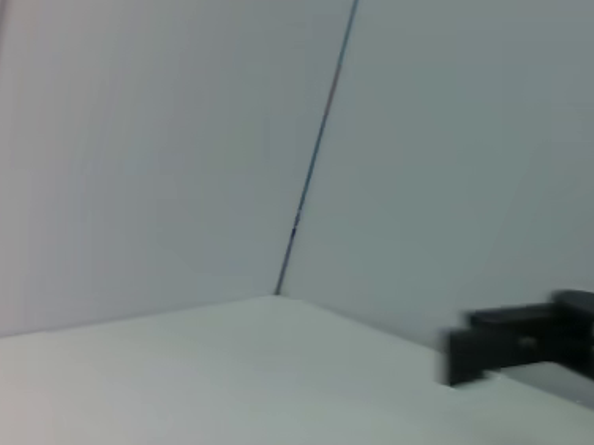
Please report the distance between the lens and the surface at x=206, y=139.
It's roughly 28.6 inches from the lens.

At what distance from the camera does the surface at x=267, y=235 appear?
Depth: 33.7 inches.

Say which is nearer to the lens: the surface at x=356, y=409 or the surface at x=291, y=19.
The surface at x=356, y=409, it seems.

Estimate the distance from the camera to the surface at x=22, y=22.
Maybe 21.2 inches.

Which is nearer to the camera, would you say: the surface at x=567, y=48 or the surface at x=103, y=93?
The surface at x=103, y=93 is the nearer one.

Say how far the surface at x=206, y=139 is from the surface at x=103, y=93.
Straight line: 5.0 inches.

